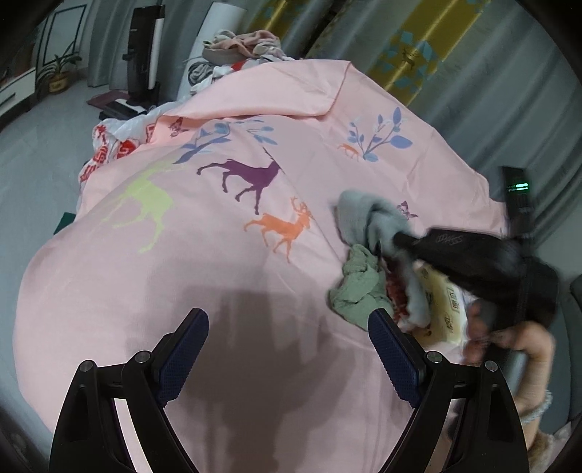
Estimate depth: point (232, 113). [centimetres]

About 41.4 cm.

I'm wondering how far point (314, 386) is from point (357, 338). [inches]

About 2.7 in.

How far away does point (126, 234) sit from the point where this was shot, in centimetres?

About 15.1 cm.

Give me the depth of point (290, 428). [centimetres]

About 12.8 cm.

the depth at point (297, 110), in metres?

About 0.454 m.

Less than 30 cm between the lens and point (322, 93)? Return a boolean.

False

